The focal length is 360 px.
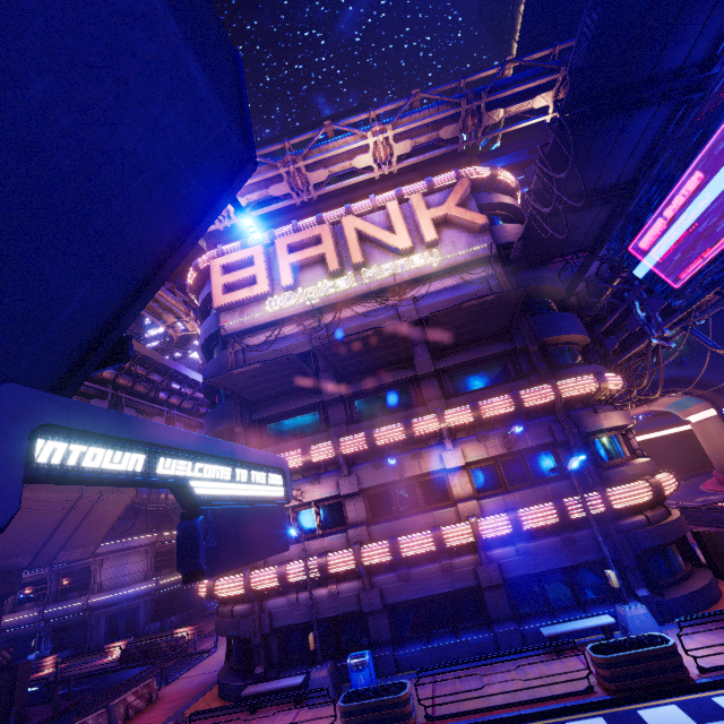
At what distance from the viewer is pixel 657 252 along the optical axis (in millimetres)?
14992

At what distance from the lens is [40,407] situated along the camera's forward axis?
2.76 meters

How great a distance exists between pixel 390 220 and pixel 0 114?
1858cm

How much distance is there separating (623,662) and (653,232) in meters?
15.0

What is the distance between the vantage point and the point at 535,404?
53.2ft

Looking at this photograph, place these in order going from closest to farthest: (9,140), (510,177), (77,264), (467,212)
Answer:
(9,140) → (77,264) → (467,212) → (510,177)

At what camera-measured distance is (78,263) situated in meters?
3.84

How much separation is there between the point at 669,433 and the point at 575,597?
250 feet

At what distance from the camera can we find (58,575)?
1447 inches

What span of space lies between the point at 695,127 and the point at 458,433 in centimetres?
1357

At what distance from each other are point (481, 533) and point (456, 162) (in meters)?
22.6

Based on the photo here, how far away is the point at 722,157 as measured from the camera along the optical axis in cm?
1126

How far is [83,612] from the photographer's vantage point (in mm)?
34469

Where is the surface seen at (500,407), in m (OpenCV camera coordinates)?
(6.20, 2.05, 16.19)

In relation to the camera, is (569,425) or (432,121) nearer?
(569,425)

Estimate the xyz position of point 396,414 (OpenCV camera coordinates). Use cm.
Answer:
(170, 259, 1781)

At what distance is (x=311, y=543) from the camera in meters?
16.5

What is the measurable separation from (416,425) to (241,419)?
9.24m

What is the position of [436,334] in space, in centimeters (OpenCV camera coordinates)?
(328, -123, 1602)

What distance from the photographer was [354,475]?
17.0 metres

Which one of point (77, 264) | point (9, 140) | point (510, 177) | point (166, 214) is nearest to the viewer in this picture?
point (9, 140)

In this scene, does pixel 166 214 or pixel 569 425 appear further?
pixel 569 425

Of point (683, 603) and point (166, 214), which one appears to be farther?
point (683, 603)
